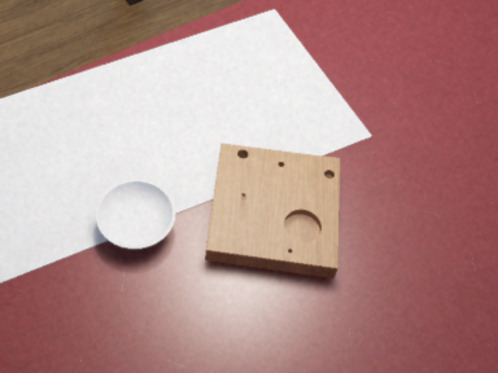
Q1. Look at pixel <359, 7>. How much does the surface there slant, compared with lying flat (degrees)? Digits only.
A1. 0

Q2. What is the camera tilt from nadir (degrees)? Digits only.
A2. 33

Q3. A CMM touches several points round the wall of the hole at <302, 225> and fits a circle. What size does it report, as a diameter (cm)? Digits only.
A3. 4

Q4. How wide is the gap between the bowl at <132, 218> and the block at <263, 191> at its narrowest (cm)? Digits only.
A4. 4

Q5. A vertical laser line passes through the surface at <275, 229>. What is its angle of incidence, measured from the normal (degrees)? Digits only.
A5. 0

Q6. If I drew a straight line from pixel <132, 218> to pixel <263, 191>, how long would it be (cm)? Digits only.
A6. 14

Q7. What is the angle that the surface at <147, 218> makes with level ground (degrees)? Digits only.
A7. 0

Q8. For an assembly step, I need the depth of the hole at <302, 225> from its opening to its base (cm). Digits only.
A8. 1

